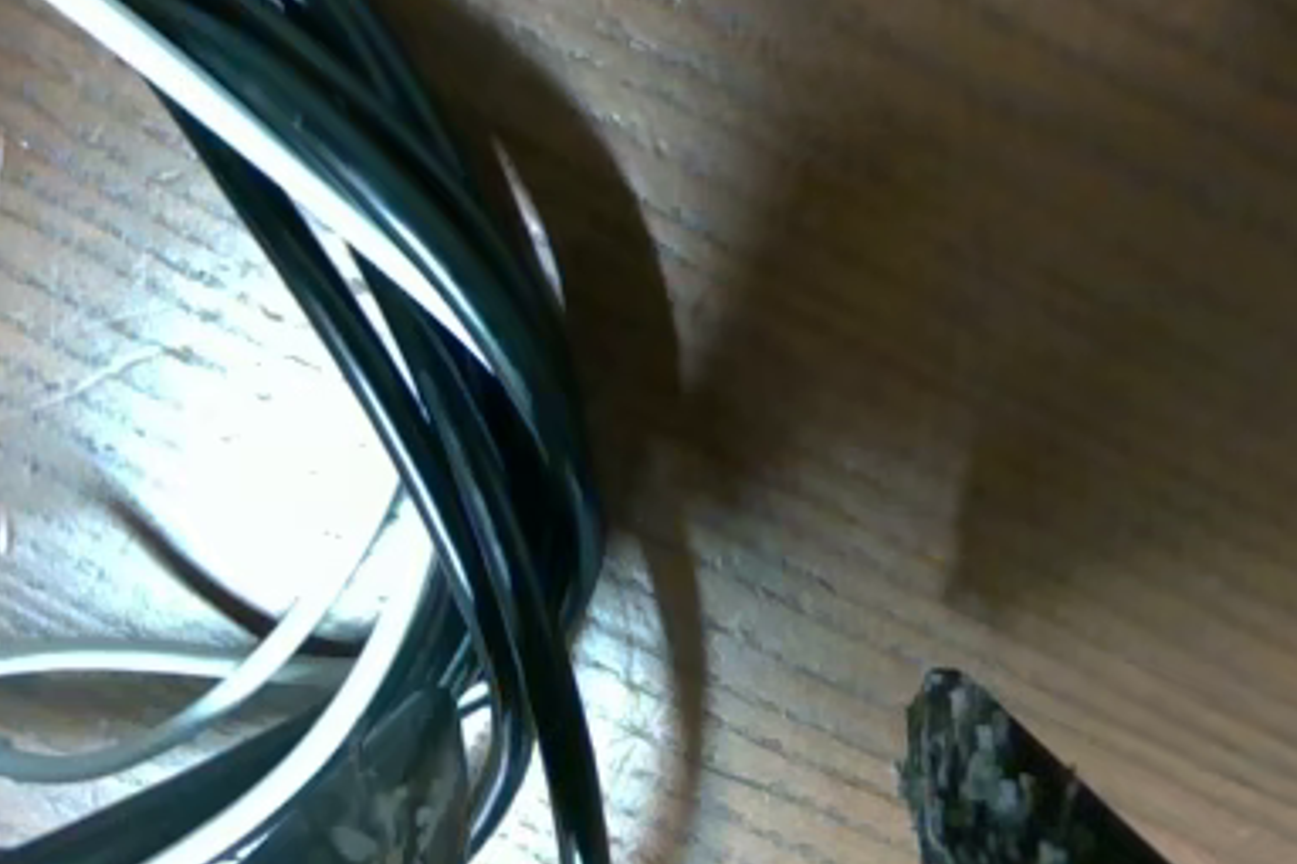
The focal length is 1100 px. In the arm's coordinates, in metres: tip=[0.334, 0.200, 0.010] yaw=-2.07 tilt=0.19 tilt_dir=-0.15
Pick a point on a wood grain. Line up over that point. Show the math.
Wood grain: at (1136, 154)
Where the gripper would land: (676, 689)
Offset right in the picture ≈ 0.040 m
Offset up in the picture ≈ 0.055 m
Picture right, in the arm's axes = (cos(yaw), sin(yaw)) = (cos(-2.07), sin(-2.07)) = (-0.479, -0.878)
Picture up, in the arm's axes = (-sin(yaw), cos(yaw)) = (0.878, -0.479)
Move = offset right × picture right + offset up × picture up = 0.040 × (-0.479, -0.878) + 0.055 × (0.878, -0.479) = (0.029, -0.061) m
New position = tip + move = (0.334, 0.200) + (0.029, -0.061) = (0.363, 0.139) m
Distance to move = √(0.029² + (-0.061)²) = 0.068 m
Lined up before the move (within 0.02 m)? 0.068 ≥ 0.02, so no
